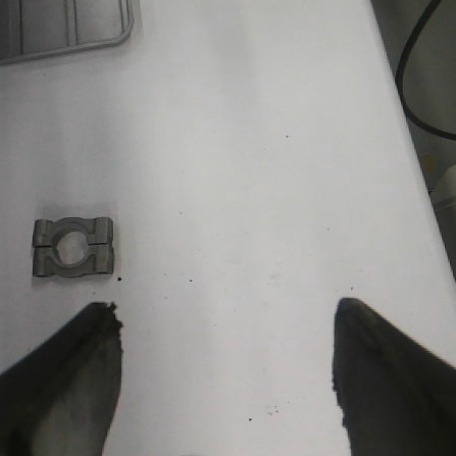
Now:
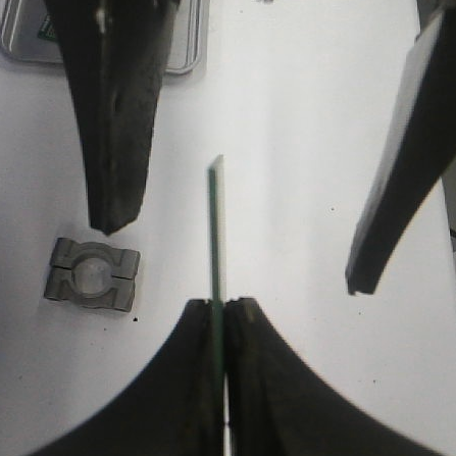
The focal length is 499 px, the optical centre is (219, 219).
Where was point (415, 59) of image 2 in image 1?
moved
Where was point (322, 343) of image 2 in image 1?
[297, 264]
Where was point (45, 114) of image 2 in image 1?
[4, 112]
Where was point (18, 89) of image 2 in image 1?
out of view
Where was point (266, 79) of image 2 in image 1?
[203, 25]
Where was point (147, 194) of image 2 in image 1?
[109, 163]
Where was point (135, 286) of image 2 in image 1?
[113, 249]
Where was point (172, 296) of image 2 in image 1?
[151, 250]
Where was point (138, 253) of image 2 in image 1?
[109, 219]
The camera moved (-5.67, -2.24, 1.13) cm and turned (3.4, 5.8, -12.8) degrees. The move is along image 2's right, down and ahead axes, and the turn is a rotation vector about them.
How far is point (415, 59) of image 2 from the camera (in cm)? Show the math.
Same point in image 1: it moved, so can't triangulate
Depth by eye ≈ 10.9 cm
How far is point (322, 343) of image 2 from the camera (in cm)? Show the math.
Same point in image 1: (297, 264)
Lens distortion: small
Without the rotation = (297, 264) rotated by (-3.4, -5.8, 12.8) degrees = (232, 304)
Disparity in x = 232 − 322 = -90 px
Pixels from centre = 232 − 219 = 13 px
Depth = (focal length × move right − pixels from centre × move ahead) / disparity = (499 × (-5.67) − 13 × 1.13) / (-90) = (-2829.33 − 14.69) / (-90) = -2844.02 / (-90) = 31.6 cm
